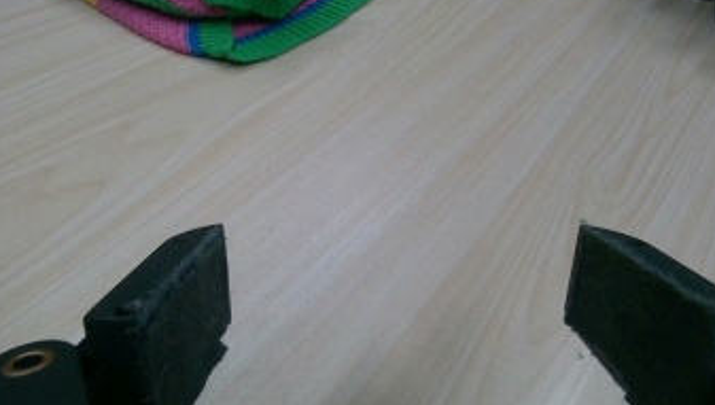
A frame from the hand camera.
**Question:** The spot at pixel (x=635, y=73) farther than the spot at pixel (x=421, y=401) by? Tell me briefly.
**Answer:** Close to 14.0 centimeters.

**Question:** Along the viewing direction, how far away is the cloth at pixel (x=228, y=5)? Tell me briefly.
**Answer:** Looks like 24.2 centimeters.

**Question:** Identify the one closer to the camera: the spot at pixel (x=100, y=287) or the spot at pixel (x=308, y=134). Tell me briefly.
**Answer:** The spot at pixel (x=100, y=287), it seems.

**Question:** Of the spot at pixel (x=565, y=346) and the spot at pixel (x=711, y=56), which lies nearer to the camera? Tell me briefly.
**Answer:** The spot at pixel (x=565, y=346) sits closer.

